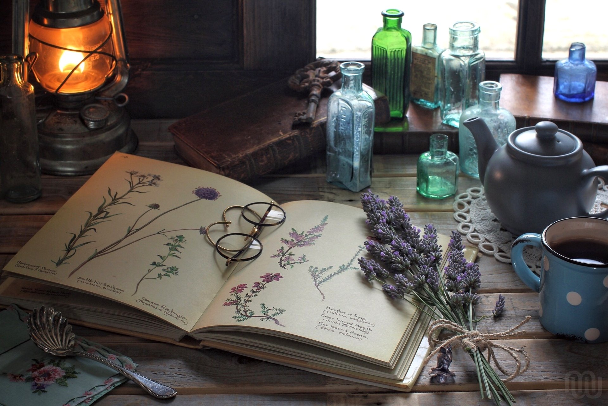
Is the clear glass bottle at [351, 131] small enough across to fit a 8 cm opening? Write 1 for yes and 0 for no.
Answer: 1
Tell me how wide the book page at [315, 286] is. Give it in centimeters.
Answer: 15.6 cm.
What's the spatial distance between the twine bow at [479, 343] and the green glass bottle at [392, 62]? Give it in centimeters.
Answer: 41.9 cm.
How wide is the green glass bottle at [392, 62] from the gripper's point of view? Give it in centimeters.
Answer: 4.4 cm.
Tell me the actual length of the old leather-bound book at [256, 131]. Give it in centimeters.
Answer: 22.9 cm.
